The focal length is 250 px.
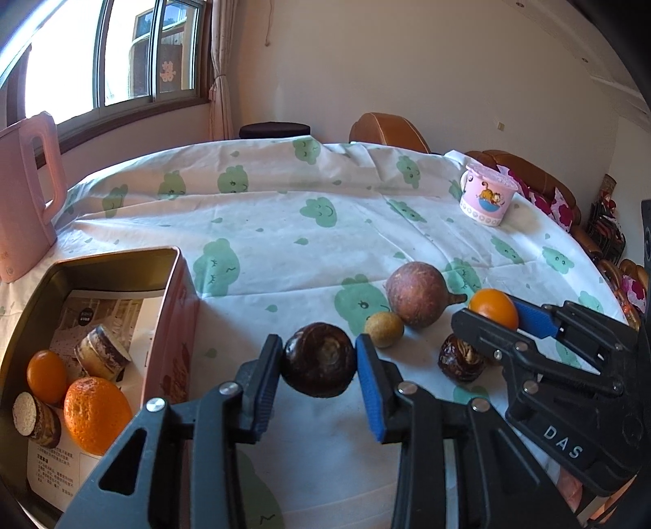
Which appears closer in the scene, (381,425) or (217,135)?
(381,425)

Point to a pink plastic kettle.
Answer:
(25, 195)

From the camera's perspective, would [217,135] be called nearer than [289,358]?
No

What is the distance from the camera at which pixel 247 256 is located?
0.709ft

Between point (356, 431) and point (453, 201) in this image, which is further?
point (453, 201)

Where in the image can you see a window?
(122, 53)

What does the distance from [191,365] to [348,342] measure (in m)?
0.099

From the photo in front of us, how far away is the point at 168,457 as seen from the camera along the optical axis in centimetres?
4.8

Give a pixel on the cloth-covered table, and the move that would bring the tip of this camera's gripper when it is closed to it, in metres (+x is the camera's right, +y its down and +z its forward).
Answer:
(285,228), offset (-0.035, -0.088, 0.130)

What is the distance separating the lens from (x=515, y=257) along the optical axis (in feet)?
0.908

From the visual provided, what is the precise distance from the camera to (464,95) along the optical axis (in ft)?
5.343

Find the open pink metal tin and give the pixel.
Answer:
(179, 309)

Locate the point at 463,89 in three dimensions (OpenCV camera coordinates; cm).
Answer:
(142.2, -185.4, 158.7)

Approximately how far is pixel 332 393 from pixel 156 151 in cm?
175.9

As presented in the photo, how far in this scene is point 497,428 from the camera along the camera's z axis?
1.95 inches

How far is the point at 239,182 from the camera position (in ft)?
1.020

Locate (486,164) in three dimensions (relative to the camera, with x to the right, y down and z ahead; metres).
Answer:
(1.593, -1.082, 1.774)

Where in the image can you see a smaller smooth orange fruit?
(46, 377)

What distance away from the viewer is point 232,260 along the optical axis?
211mm

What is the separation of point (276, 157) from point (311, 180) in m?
0.064

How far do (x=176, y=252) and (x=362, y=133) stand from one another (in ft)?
5.404

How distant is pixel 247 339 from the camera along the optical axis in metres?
0.155

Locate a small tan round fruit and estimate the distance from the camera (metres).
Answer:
(383, 330), 0.151 metres
